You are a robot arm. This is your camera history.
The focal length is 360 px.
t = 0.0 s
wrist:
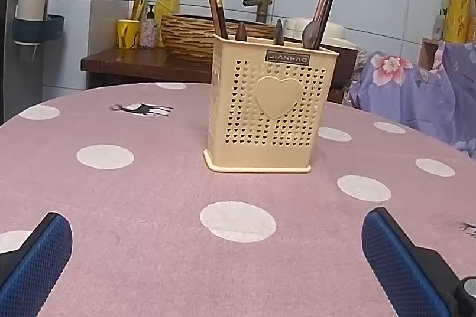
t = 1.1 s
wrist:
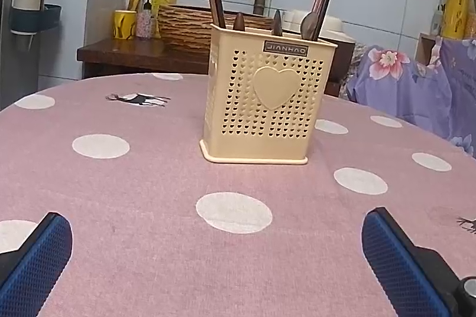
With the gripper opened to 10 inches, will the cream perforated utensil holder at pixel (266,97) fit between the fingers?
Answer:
yes
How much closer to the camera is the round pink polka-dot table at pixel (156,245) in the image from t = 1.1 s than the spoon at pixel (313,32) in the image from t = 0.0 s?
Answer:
7.5 inches
